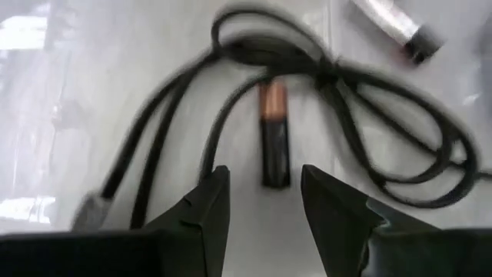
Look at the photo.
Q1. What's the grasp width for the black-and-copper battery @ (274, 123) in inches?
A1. Close to 0.5 inches.

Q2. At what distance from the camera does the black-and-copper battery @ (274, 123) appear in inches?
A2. Close to 4.7 inches.

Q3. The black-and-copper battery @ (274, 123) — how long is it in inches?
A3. Around 2.0 inches long.

